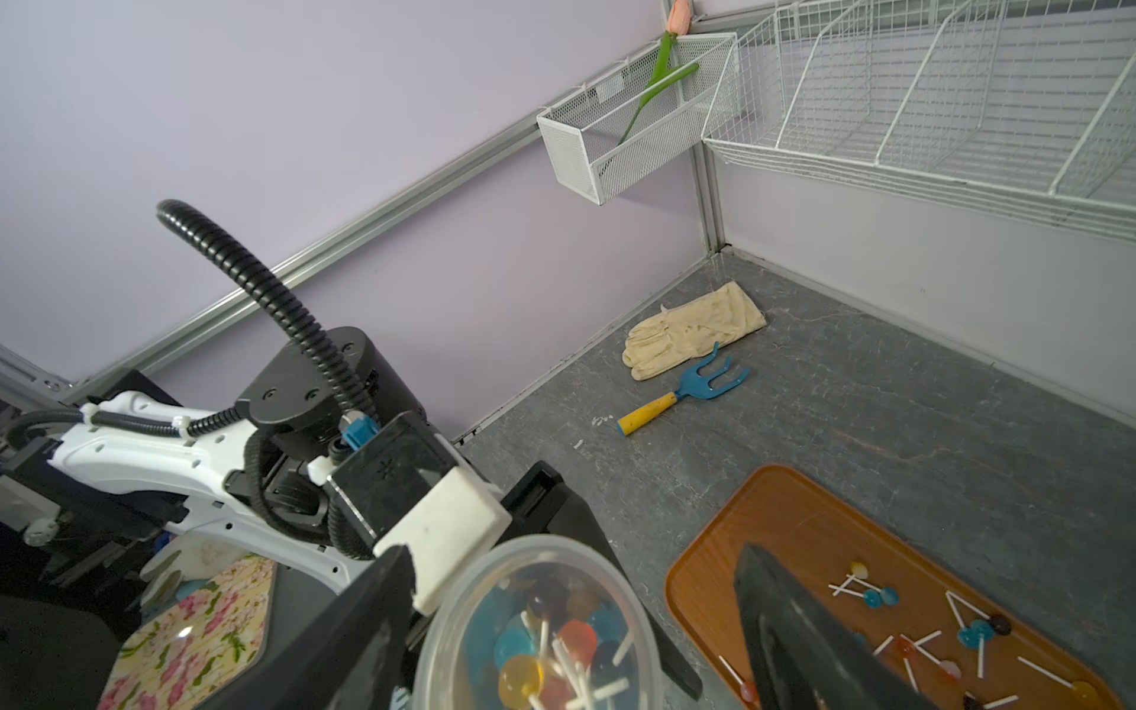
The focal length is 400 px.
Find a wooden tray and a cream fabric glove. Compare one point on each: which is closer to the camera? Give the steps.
Wooden tray: pixel (783, 513), depth ≈ 47.4 cm
Cream fabric glove: pixel (676, 336), depth ≈ 72.2 cm
Comparison: 47.4 < 72.2
Closer to the camera: wooden tray
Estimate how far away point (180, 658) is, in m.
0.65
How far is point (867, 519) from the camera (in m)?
0.43
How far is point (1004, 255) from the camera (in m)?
0.45
